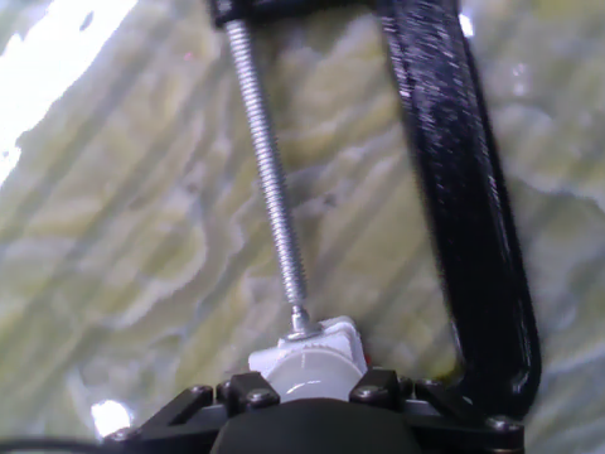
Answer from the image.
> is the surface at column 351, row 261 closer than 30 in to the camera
yes
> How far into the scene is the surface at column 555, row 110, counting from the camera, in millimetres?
around 314 mm
